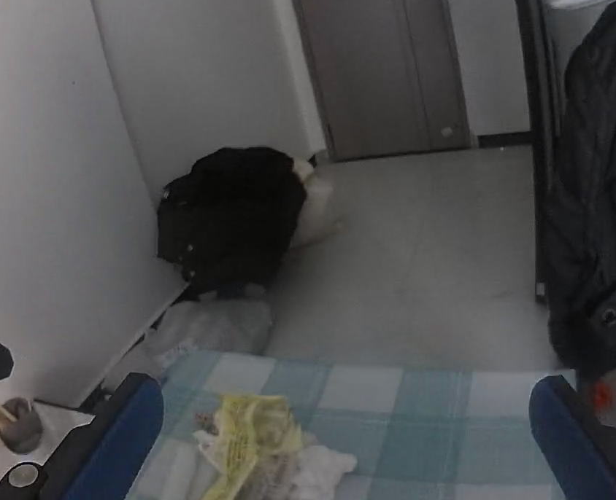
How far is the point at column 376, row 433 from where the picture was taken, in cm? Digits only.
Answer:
37.9
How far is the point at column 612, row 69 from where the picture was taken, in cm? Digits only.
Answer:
34.3
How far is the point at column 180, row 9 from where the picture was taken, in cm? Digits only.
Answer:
153.7
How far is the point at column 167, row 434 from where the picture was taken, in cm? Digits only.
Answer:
43.8
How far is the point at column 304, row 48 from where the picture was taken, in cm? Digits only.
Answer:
241.0
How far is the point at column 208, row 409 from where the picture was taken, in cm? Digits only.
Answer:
46.0
